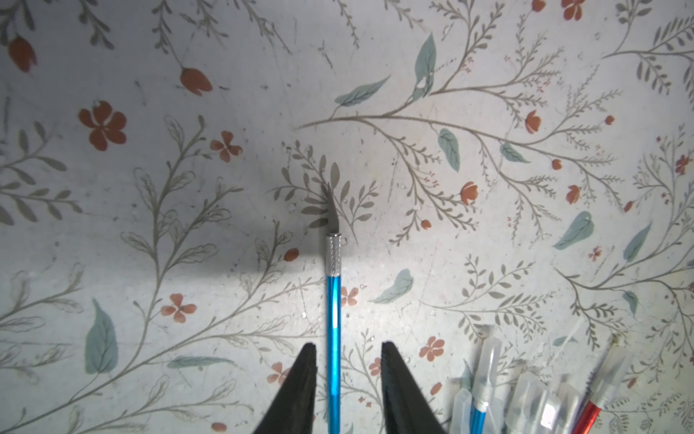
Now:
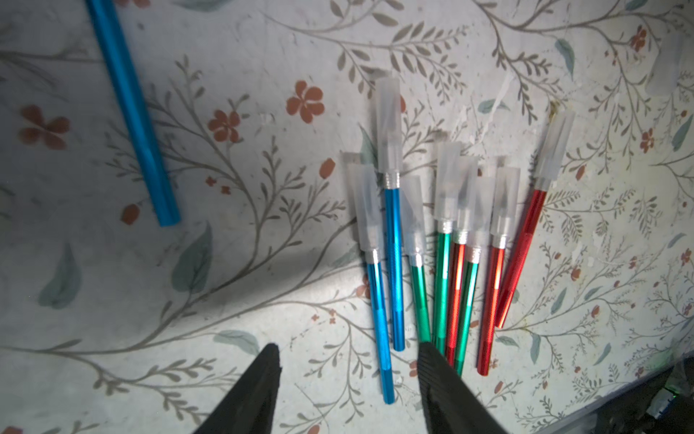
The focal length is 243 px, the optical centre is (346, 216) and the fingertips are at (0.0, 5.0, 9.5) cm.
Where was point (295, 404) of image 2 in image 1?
out of view
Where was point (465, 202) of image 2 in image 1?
[534, 416]
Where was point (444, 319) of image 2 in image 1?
out of view
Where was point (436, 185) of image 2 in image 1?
[512, 399]
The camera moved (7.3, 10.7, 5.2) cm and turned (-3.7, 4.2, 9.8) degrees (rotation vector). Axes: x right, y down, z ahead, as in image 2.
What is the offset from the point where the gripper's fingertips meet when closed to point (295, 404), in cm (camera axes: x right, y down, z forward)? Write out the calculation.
In image 1: out of view, so can't triangulate
Depth: about 13.9 cm
Right of the camera: about -2.9 cm
Down from the camera: about 10.1 cm
Offset = (right, down, depth) - fingertips = (-2.9, 10.1, 13.9) - (0.0, 5.0, 9.5) = (-2.9, 5.1, 4.4) cm
If I closed now, would that point be between the fingertips? no
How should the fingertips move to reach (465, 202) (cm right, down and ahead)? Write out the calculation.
In image 1: (534, 416)
Lens distortion: small, but non-square pixels can throw off triangulation
Depth: about 13.7 cm
Right of the camera = (x - centre x) * depth / focal length = (465 - 346) * 13.7 / 243 = 6.7 cm
Down from the camera = (y - centre y) * depth / focal length = (202 - 216) * 13.7 / 243 = -0.8 cm
Offset = (right, down, depth) - fingertips = (6.7, -0.8, 13.7) - (0.0, 5.0, 9.5) = (6.7, -5.8, 4.2) cm
If I closed now, would that point be between the fingertips? no
